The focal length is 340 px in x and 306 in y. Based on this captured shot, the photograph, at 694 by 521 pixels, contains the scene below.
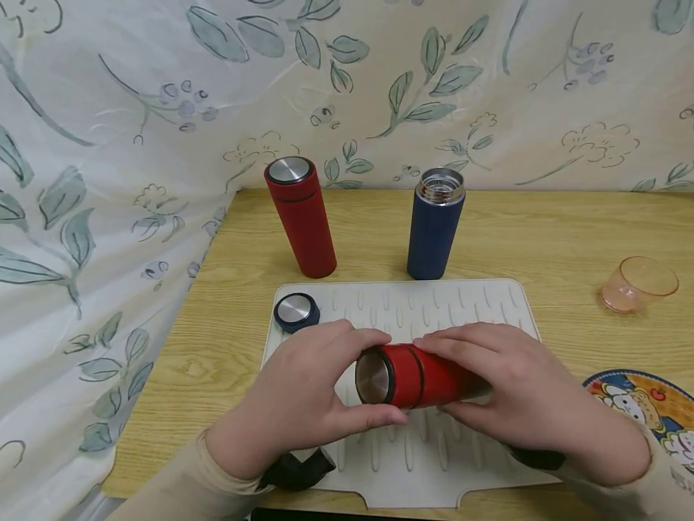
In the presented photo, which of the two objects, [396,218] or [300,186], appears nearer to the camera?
[300,186]

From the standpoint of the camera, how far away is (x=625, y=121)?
1.812ft

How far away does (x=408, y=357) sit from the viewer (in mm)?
290

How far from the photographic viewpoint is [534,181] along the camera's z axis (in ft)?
2.227

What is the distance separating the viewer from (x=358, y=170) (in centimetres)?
68.9

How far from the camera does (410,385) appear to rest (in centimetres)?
27.8

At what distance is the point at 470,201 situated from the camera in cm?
68.8

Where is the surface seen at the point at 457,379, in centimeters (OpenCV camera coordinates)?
(10.3, 12.2, 31.0)

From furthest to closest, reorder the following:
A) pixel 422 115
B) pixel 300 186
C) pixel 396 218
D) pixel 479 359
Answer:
pixel 396 218 → pixel 422 115 → pixel 300 186 → pixel 479 359

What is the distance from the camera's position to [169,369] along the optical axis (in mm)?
511

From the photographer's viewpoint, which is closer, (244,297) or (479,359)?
(479,359)

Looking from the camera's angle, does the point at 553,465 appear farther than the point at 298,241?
No

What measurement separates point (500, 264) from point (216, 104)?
1.687 ft

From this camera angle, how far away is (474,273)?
56.6cm

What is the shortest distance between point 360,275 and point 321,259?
0.074 m

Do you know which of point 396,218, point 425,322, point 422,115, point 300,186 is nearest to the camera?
point 300,186

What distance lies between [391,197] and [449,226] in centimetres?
26.2

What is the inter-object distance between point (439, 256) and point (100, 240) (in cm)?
44.8

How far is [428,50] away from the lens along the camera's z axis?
485mm

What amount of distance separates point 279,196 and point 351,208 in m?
0.274

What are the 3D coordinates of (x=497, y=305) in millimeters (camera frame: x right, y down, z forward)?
(236, 78, 517)

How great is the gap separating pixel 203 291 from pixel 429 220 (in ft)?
1.318

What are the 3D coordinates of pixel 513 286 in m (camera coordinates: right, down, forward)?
(0.272, 0.047, 0.536)
